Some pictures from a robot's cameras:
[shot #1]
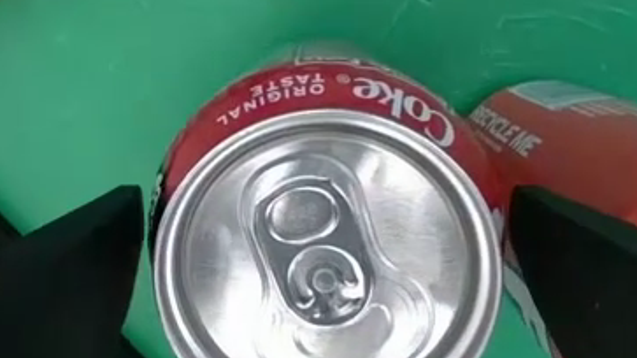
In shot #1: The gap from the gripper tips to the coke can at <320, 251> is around 20 millimetres.
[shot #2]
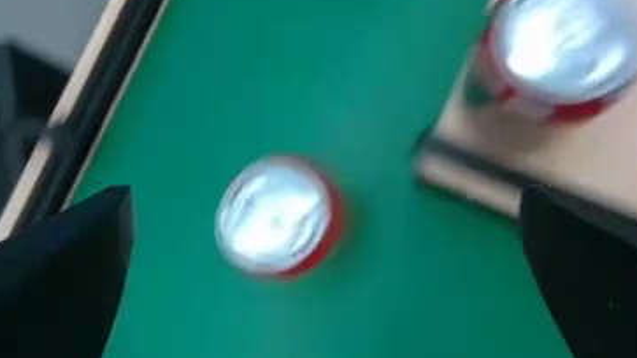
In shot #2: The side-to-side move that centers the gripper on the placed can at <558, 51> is 101 millimetres right.
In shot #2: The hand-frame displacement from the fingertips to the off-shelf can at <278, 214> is 10 millimetres left, 85 millimetres down and 145 millimetres forward.
